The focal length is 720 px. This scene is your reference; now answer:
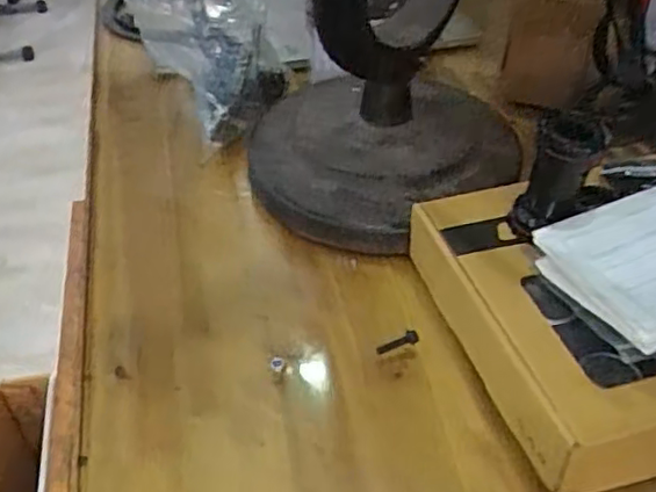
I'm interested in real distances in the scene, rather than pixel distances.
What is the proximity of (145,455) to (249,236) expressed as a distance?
22.1cm

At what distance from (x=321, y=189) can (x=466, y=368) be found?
200mm

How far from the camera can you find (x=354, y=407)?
18.77 inches

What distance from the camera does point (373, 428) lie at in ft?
1.534

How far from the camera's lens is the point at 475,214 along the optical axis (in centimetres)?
54.0

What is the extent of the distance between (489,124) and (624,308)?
251 mm

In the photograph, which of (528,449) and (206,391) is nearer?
(528,449)

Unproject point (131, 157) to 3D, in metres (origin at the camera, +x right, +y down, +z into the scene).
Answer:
(-0.187, -0.085, 0.684)

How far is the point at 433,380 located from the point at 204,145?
341mm

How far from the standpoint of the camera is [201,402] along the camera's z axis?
1.552ft

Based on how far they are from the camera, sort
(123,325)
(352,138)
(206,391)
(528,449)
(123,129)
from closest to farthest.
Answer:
1. (528,449)
2. (206,391)
3. (123,325)
4. (352,138)
5. (123,129)

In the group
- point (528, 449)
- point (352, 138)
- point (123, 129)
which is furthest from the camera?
point (123, 129)

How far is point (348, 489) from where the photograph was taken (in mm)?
439

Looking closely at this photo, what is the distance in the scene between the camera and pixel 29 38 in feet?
8.758

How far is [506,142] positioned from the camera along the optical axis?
613 millimetres

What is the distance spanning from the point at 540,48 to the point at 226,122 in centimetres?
35.7

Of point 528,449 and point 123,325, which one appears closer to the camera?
point 528,449

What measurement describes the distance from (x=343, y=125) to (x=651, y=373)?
33.1cm

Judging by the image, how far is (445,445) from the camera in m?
0.460

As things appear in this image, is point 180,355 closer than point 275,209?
Yes

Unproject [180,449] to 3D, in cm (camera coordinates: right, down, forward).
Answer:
(-9.3, 12.9, 45.4)

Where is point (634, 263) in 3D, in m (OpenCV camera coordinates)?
(0.194, 0.011, 0.454)

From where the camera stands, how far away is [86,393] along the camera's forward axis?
502 mm
